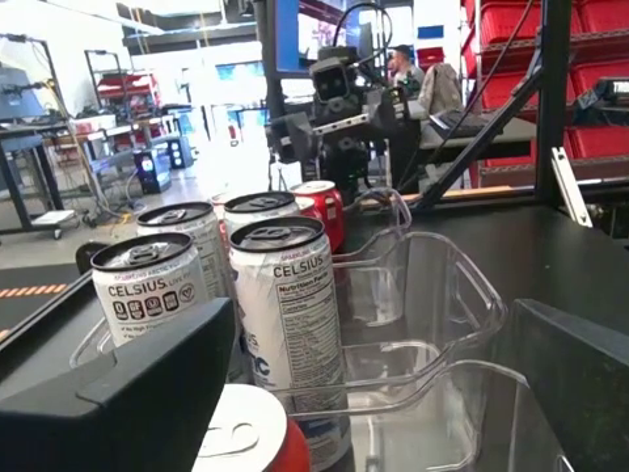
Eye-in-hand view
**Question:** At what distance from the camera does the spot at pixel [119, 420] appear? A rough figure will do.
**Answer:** 0.06 meters

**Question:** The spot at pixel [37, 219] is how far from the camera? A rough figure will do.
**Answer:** 4.19 meters

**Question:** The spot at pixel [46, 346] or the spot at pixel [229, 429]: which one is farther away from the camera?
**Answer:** the spot at pixel [46, 346]

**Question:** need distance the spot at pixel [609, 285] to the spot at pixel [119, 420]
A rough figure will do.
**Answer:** 0.51 meters

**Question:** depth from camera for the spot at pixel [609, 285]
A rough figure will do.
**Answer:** 0.43 meters

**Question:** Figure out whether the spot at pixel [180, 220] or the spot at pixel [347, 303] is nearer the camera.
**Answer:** the spot at pixel [180, 220]

